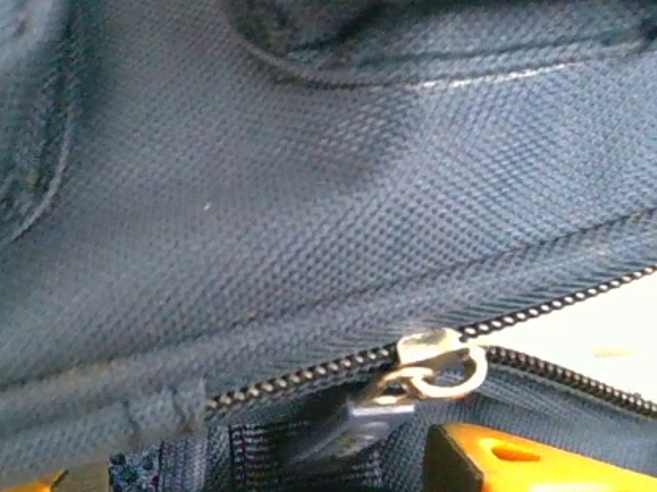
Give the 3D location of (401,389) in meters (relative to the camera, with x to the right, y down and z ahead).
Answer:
(0.010, 0.019, 0.085)

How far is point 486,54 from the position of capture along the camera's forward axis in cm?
7.6

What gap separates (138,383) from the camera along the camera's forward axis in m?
0.068

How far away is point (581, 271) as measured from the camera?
0.079 meters

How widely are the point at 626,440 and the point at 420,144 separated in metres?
0.075

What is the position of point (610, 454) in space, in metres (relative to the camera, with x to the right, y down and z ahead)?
(0.049, 0.037, 0.116)

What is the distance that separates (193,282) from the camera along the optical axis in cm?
7.0

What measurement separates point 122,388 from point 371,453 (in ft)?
0.147

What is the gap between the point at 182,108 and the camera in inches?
3.10

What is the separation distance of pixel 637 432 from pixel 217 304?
8.5cm

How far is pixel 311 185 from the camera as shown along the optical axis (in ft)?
0.241

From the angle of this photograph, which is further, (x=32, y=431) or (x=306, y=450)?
(x=306, y=450)

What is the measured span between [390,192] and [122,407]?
0.039 m

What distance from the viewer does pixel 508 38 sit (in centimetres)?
7.6

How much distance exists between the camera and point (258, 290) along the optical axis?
7.2 cm

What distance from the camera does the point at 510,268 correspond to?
0.256ft

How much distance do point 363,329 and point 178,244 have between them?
0.079ft

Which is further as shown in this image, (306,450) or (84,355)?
(306,450)

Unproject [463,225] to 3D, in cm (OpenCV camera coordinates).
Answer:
(1.6, -0.2, 7.6)

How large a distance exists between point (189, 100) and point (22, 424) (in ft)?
0.144
